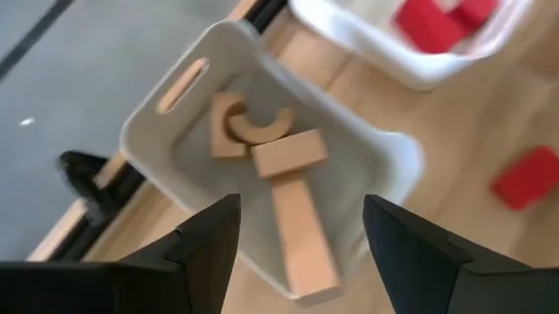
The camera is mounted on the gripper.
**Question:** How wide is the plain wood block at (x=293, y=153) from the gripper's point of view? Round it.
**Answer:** 3 centimeters

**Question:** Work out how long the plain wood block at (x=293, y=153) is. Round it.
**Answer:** 6 centimeters

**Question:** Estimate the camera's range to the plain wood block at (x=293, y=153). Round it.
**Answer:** 26 centimeters

